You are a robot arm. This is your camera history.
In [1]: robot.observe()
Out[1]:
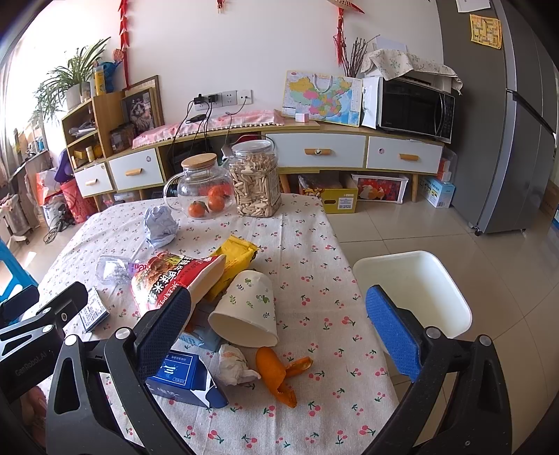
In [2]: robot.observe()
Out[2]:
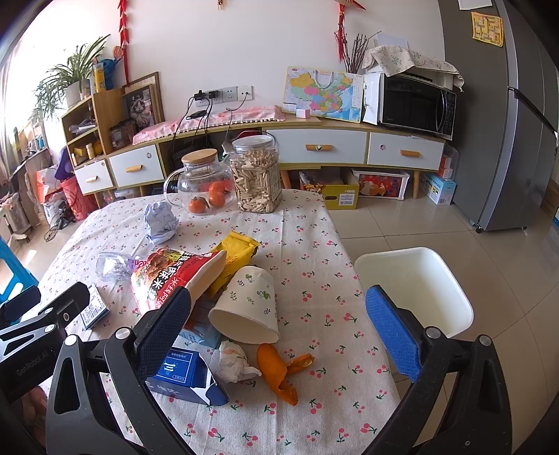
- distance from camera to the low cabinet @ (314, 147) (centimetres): 93.8
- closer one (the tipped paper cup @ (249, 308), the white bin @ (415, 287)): tipped paper cup
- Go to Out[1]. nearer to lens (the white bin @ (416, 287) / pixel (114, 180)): white bin @ (416, 287)
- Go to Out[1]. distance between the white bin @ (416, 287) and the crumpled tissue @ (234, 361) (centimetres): 46.9
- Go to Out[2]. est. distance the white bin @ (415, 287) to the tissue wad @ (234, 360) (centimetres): 47.6
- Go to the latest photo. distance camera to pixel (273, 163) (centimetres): 42.3
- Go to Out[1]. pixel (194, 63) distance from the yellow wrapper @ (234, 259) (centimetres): 122.0
